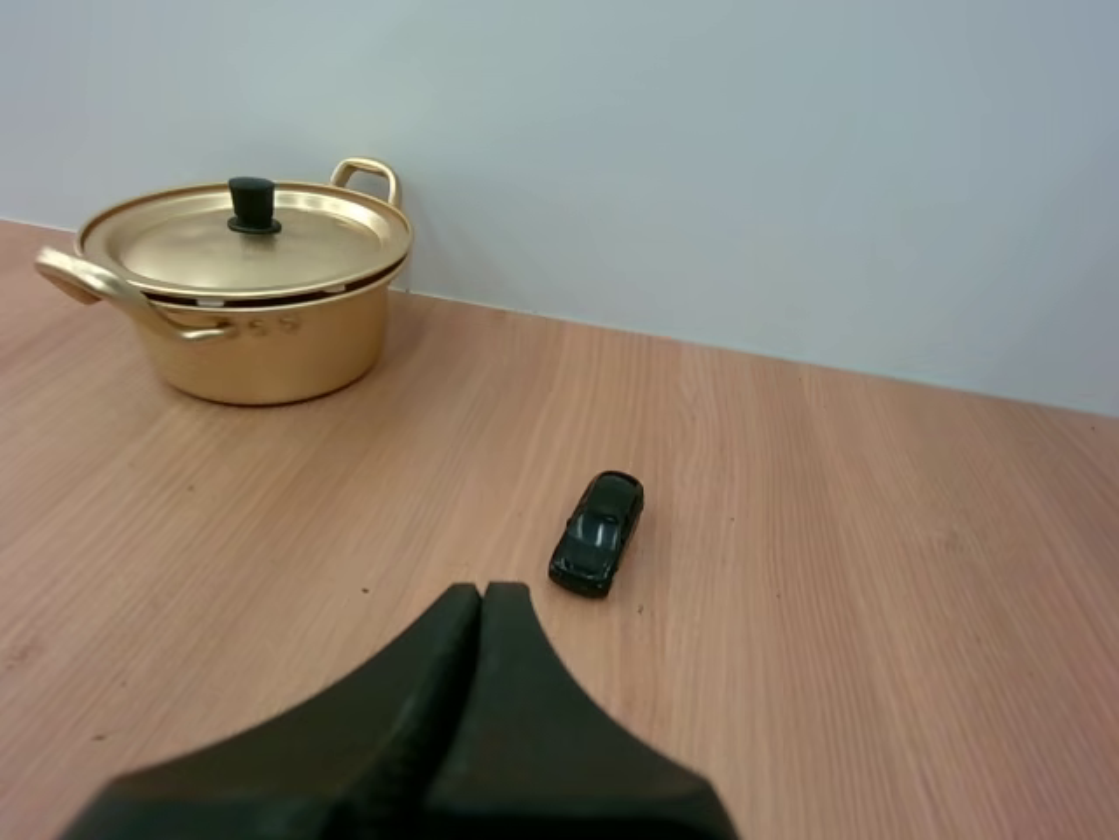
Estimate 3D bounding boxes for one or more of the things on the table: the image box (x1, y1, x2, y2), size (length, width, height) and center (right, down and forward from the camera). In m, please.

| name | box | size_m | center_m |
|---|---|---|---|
| black toy car | [549, 471, 643, 597] | [0.061, 0.026, 0.022] | [0.018, 0.052, 0.297] |

